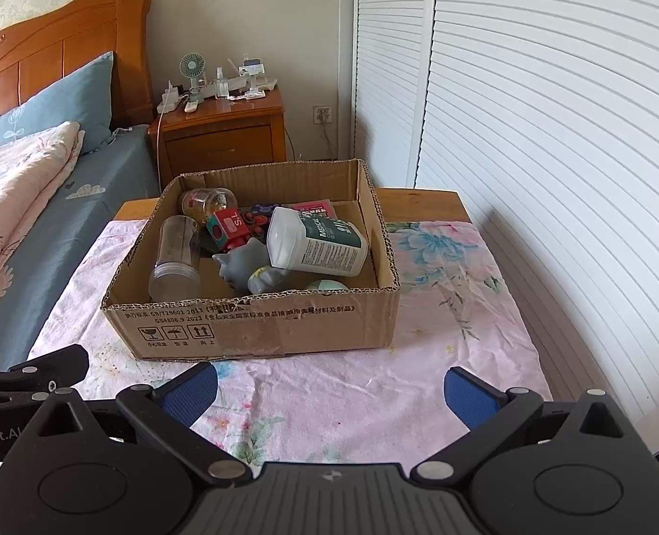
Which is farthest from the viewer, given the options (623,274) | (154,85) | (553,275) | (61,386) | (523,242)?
(154,85)

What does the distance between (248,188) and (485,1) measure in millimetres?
506

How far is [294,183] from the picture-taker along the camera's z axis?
1.518 ft

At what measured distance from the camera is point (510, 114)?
466mm

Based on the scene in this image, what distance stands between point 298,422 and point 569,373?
395mm

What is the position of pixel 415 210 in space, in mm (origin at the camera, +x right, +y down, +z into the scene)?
(122, -81, 489)

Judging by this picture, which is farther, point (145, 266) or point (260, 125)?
point (260, 125)

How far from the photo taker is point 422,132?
792 mm

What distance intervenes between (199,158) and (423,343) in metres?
1.091

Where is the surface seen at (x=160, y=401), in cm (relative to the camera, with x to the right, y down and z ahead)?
(-4.9, 3.8, 8.8)

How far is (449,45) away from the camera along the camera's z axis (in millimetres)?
575

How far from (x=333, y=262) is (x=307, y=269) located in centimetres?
2.5

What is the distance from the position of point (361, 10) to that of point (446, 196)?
1.065 metres

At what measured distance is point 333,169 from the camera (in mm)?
454

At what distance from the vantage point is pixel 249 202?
1.558ft

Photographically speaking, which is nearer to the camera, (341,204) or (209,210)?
(209,210)

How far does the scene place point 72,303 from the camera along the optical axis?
36.2cm

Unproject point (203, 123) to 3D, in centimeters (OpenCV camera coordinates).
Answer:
(-41.7, -48.6, 105.9)

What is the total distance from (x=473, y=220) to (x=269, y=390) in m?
0.522

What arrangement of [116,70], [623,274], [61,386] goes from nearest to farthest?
1. [61,386]
2. [623,274]
3. [116,70]

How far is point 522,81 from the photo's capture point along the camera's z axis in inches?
16.24

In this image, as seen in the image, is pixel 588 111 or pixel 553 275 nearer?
pixel 588 111

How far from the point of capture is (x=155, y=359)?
0.302 metres
